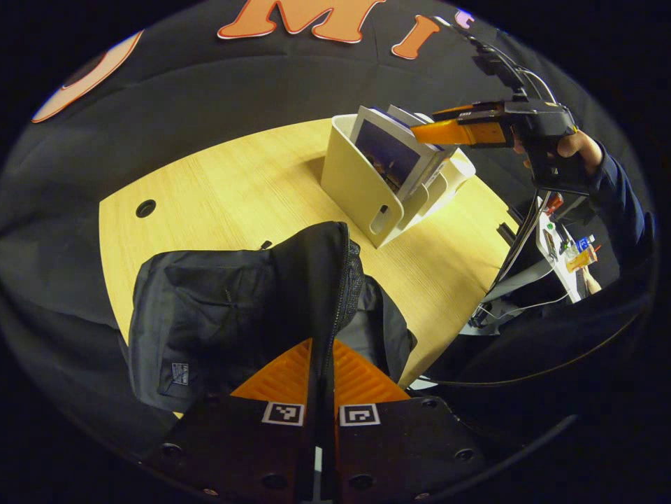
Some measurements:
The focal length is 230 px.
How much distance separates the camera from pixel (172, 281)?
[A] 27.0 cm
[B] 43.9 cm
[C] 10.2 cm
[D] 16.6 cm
A
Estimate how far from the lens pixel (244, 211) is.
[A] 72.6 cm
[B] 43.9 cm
B
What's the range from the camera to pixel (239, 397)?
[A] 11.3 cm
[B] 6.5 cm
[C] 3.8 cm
B
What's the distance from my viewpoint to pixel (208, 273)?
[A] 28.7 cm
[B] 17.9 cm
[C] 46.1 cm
A
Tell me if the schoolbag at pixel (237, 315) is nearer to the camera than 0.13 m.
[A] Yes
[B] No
B
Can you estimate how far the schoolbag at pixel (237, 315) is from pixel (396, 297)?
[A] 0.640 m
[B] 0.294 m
B
